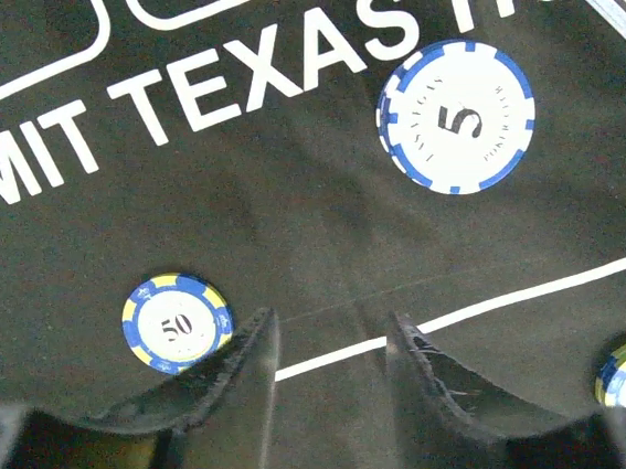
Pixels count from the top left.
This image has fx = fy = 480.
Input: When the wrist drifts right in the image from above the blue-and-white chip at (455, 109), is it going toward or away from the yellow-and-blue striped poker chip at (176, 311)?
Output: away from
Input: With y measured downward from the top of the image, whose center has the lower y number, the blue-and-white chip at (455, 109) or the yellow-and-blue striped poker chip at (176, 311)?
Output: the blue-and-white chip
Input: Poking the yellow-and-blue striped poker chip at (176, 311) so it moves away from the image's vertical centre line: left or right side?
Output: right
